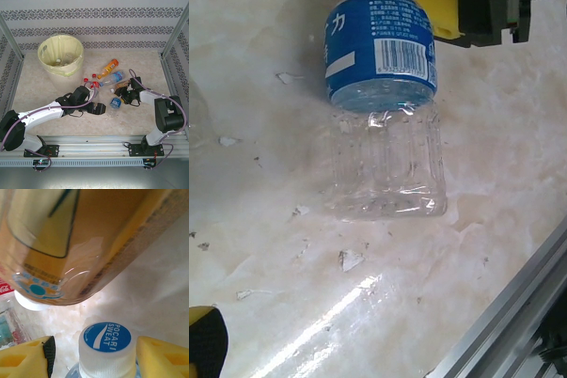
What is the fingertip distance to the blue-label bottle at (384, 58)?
13.8 cm
